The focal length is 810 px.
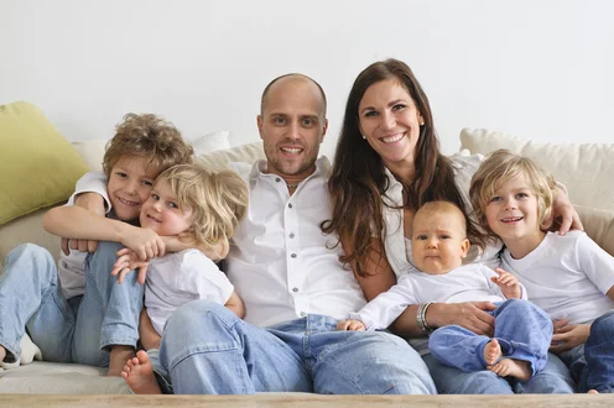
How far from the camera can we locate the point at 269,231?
2.22 metres

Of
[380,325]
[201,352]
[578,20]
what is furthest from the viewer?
[578,20]

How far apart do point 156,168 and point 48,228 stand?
322 mm

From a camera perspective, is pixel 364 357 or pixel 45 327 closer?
pixel 364 357

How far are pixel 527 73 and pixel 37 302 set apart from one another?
1.92 meters

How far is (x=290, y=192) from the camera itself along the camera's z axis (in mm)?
2308

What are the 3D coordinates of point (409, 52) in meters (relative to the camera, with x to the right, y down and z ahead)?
(0.38, -0.56, 3.00)

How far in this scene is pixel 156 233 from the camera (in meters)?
2.13

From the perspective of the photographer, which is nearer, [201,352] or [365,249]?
[201,352]

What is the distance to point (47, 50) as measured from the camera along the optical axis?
2.98 metres

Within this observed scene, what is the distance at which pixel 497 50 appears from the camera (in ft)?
9.84

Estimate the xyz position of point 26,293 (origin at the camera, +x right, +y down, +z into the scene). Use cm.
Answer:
(-70, 22, 205)

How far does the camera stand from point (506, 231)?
6.92 feet

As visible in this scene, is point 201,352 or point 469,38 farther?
point 469,38

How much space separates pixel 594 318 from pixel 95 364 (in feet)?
4.17

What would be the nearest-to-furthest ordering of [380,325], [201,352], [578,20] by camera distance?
[201,352]
[380,325]
[578,20]

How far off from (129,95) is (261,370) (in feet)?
5.17

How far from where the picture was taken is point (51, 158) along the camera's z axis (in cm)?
248

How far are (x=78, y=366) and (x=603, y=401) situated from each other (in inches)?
51.0

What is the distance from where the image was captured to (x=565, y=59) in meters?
3.00

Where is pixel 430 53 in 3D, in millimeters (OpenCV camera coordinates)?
(457, -558, 3001)

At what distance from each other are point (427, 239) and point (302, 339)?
0.44 meters

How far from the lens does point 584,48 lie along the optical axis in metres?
3.00
